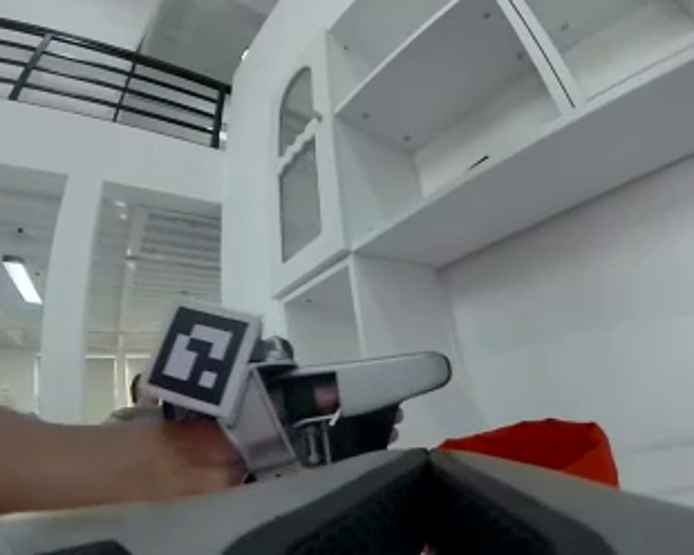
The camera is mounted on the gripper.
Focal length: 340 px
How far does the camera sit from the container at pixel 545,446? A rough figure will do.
The depth is 270 mm.
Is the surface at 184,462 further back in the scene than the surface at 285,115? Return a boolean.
false
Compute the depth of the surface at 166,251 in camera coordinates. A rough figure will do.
Its depth is about 2927 mm.
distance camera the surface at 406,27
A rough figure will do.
Approximately 721 mm.
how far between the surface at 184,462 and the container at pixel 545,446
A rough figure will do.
The distance is about 303 mm.
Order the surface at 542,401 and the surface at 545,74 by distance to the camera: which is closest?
Going with the surface at 545,74.
